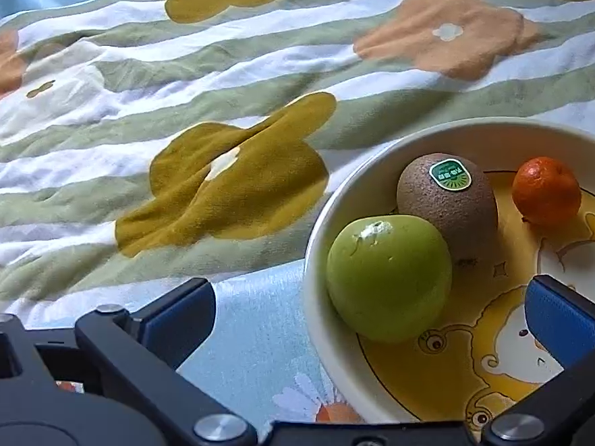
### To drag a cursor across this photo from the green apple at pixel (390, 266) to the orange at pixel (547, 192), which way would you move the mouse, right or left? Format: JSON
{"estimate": "right"}

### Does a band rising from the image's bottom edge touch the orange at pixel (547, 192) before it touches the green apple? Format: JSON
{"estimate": "no"}

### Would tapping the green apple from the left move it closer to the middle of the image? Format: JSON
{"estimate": "no"}

